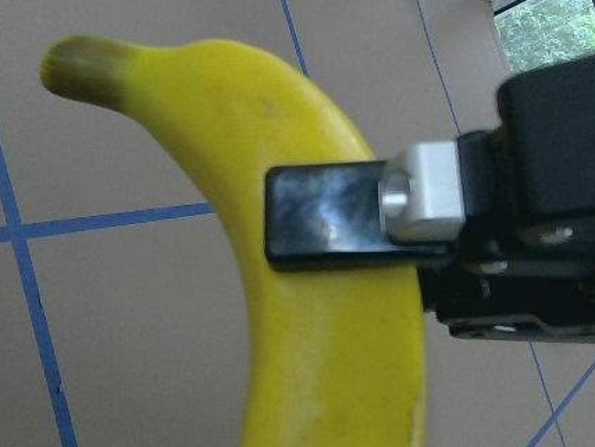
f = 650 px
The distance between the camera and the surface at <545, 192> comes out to 3 in.
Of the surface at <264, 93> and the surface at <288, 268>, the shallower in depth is the surface at <288, 268>.
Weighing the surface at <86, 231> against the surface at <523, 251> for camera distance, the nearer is the surface at <523, 251>.
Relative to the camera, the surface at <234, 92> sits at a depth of 5 in.
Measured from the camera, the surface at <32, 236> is 17 in away.
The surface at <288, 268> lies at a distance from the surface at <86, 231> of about 15 in.
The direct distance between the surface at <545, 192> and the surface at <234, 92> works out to 3 in.
